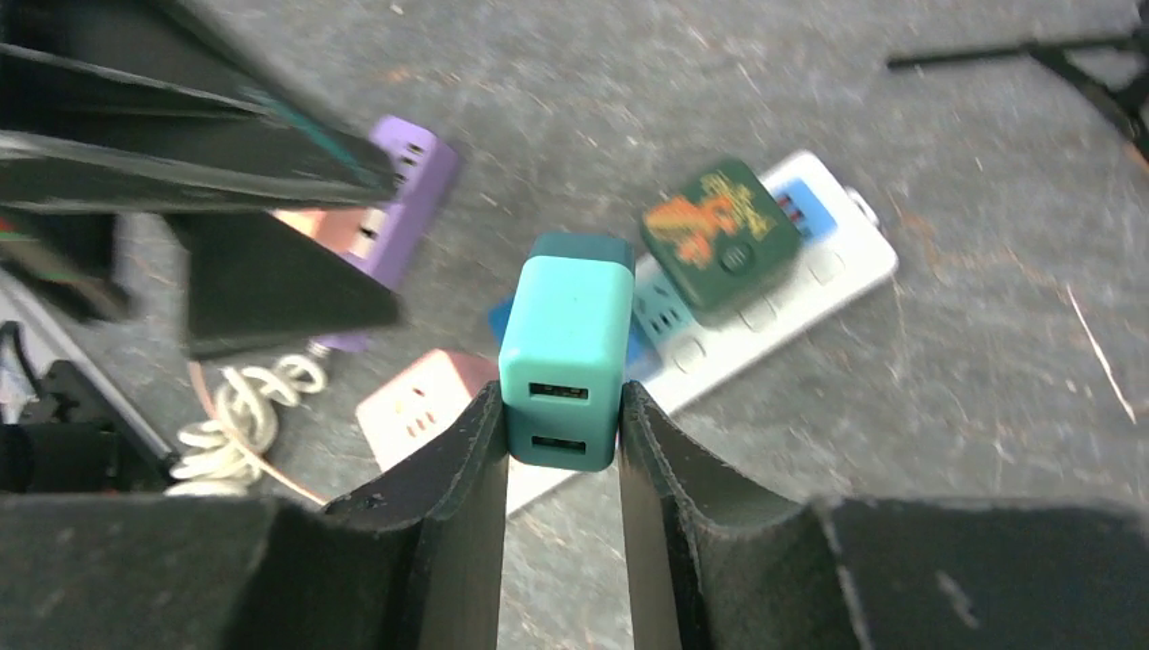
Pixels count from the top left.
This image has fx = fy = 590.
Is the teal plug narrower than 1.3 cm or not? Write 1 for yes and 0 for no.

0

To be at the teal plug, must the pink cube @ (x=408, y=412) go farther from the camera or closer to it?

closer

